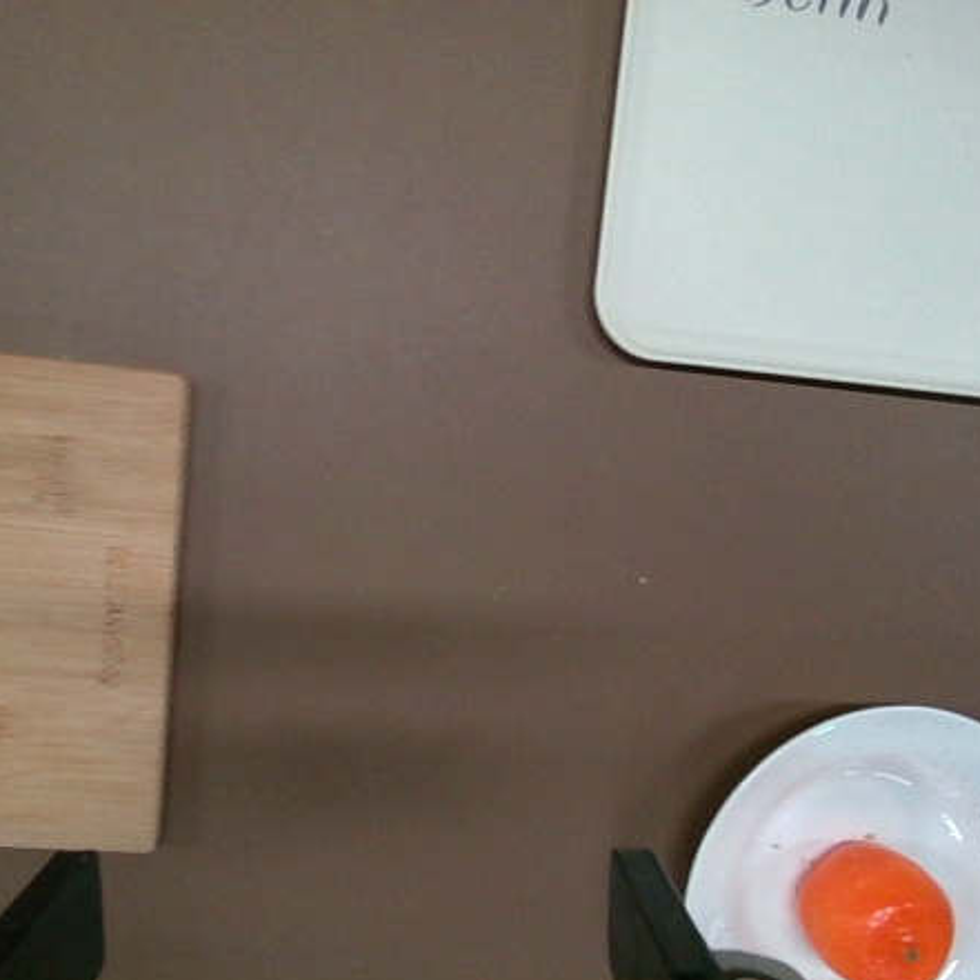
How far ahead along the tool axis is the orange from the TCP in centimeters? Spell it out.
twenty-seven centimetres
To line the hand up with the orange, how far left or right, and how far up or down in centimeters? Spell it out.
twenty-five centimetres right; sixteen centimetres down
